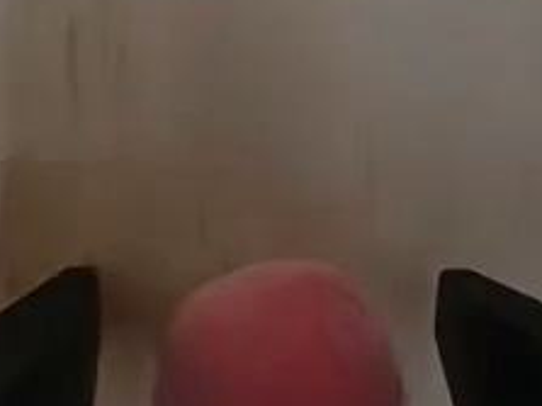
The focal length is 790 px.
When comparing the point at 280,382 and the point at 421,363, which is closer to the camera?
the point at 280,382

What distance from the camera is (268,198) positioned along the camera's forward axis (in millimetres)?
105

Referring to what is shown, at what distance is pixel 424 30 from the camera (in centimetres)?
10.4

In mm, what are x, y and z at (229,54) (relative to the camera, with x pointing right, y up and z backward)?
(-6, 19, -100)

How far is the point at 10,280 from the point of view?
0.10 metres

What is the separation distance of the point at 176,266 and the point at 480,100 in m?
0.05

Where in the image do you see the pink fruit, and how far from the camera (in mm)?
(283, 390), 91 mm

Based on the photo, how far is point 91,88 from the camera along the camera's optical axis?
0.322ft

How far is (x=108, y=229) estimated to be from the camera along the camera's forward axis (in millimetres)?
102

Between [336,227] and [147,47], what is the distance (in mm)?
34

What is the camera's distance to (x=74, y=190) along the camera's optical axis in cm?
10.0

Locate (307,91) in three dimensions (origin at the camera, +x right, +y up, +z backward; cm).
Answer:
(0.4, 1.5, -10.3)

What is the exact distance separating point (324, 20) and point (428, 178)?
25 mm

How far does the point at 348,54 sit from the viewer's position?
0.10 meters

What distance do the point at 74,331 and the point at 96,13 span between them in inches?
1.54

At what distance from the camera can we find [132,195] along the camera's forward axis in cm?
10.2
